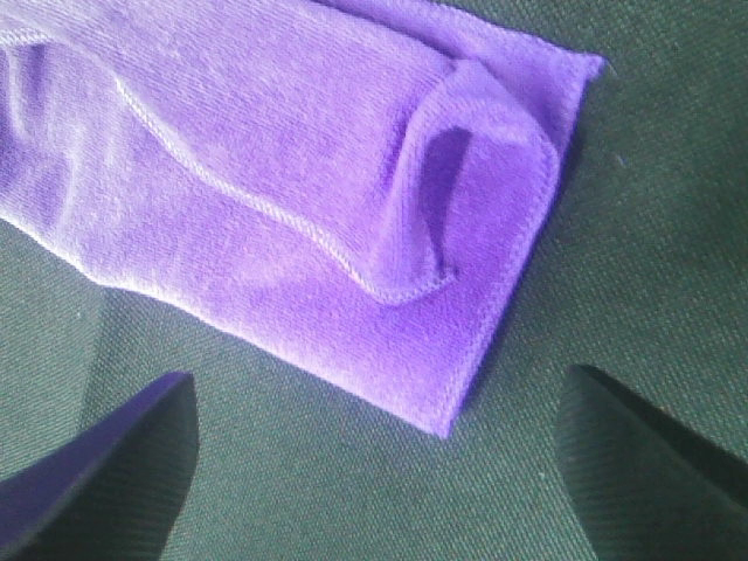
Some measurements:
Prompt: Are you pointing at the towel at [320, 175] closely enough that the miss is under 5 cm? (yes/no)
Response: Yes.

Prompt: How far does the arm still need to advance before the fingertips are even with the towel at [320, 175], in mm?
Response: 99 mm.

